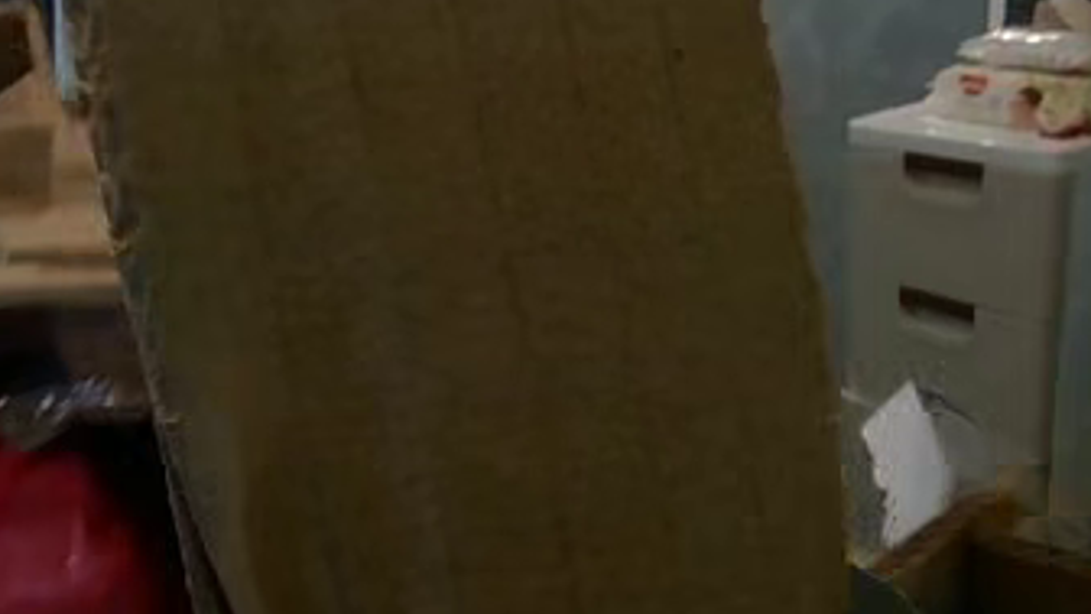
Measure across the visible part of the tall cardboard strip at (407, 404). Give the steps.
True span ≈ 4.0 cm
Endpoints: (174, 448), (822, 327)
Span in the image = sqrt((822 - 174)^2 + (448 - 327)^2) = 659 px
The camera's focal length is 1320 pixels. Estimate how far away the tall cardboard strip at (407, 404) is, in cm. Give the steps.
Depth = focal length * true span / span in the image = 1320 * 4.0 / 659 = 8.0 cm
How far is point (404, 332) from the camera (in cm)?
7.6
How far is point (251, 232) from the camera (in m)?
0.074
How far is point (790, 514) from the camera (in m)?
0.081
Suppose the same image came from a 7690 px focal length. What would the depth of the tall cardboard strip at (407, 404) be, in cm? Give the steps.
Depth = focal length * true span / span in the image = 7690 * 4.0 / 659 = 46.7 cm
